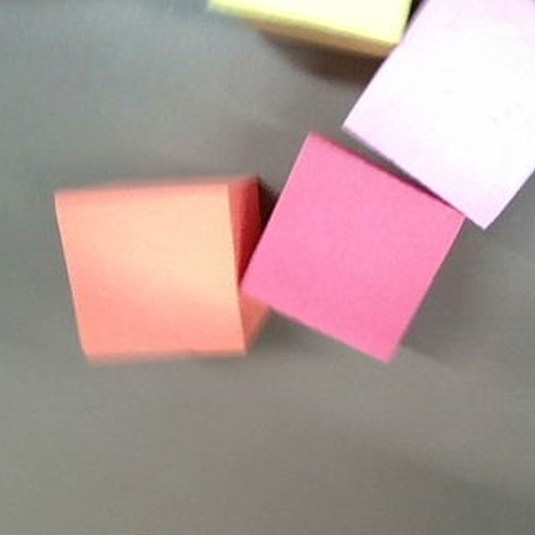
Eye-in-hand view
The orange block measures 6cm across.
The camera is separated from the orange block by 23cm.
